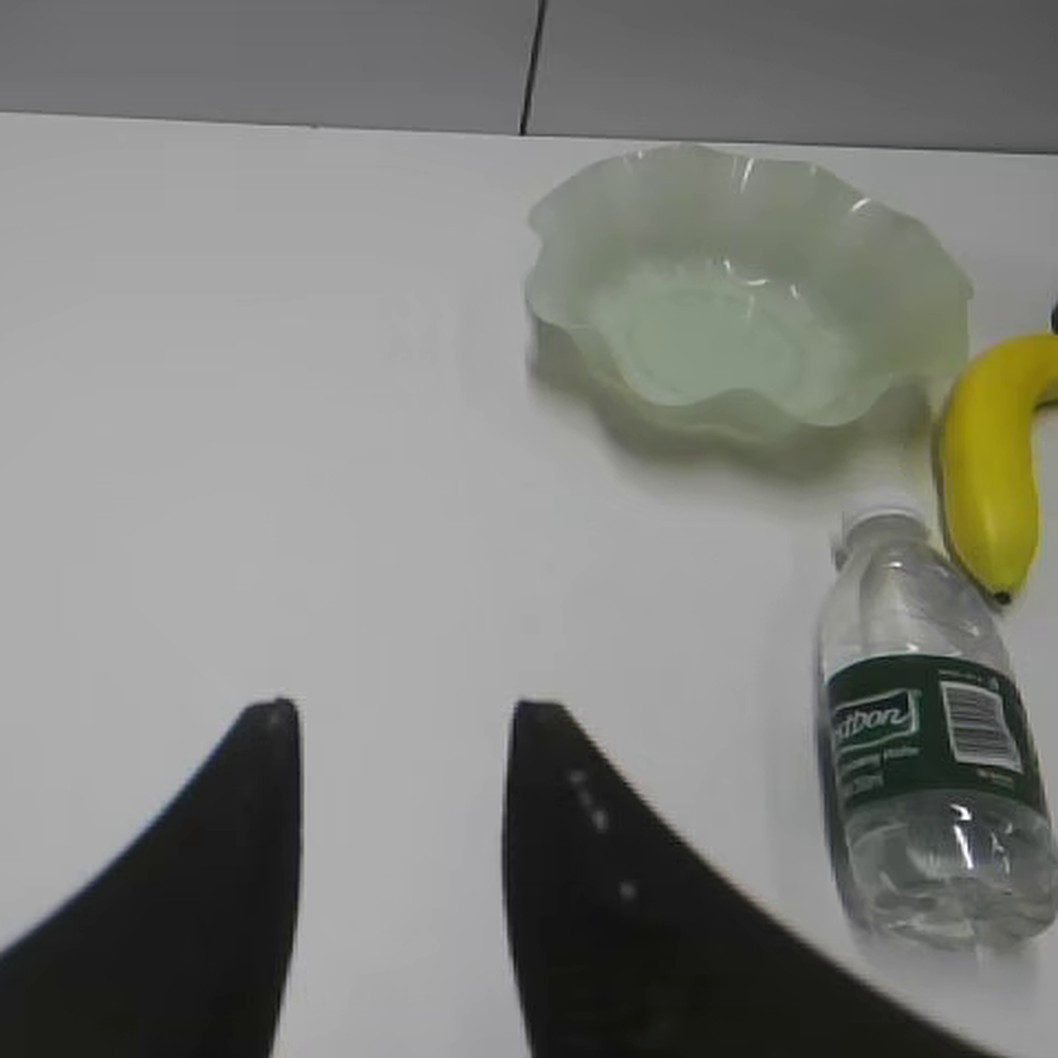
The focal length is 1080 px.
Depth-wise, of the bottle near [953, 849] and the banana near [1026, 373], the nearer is the bottle.
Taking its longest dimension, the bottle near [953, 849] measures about 0.17 m.
